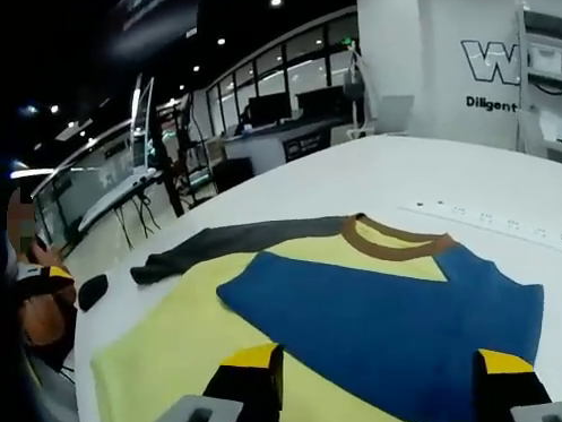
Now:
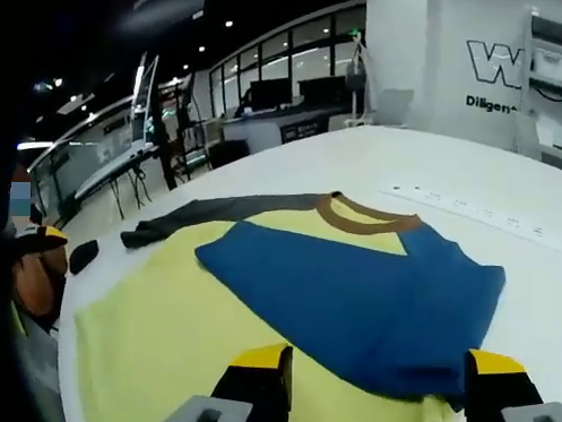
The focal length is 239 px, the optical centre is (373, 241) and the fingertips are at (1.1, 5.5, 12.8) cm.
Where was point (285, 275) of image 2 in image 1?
[320, 314]
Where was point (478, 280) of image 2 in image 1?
[521, 301]
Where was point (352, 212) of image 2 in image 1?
[380, 235]
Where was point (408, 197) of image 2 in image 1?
[432, 213]
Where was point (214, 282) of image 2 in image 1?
[241, 323]
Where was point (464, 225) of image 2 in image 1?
[492, 240]
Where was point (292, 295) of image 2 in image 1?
[331, 337]
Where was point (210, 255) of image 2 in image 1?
[234, 293]
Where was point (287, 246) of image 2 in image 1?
[316, 278]
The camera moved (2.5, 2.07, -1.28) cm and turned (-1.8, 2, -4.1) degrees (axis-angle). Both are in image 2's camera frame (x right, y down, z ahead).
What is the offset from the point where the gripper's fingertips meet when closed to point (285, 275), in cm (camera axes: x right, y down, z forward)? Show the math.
Match in image 1: (320, 314)
Lens distortion: small
With the camera's turn undone = (320, 314) rotated by (1.8, -2, 4.1) degrees = (307, 302)
Disparity in y = 302 - 275 = 27 px
Pixels from centre = 302 - 241 = 61 px
Depth = (focal length * move down - pixels from centre * move ahead) / disparity = (239 * 2.07 - 61 * (-1.28)) / 27 = (494.73 - (-78.08)) / 27 = 572.81 / 27 = 21.2 cm
Right of the camera: about -8.3 cm
Down from the camera: about 3.2 cm
From the fingertips = (right, down, depth) - fingertips = (-8.3, 3.2, 21.2) - (1.1, 5.5, 12.8) = (-9.4, -2.3, 8.4) cm
Between the fingers? no
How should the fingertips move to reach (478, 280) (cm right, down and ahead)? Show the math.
Match in image 1: (521, 301)
Lens distortion: too large to triangulate
Estimated depth: about 19.9 cm
Right of the camera: about 9.5 cm
Down from the camera: about 3.5 cm
From the fingertips = (right, down, depth) - fingertips = (9.5, 3.5, 19.9) - (1.1, 5.5, 12.8) = (8.4, -2.0, 7.1) cm
Between the fingers? no
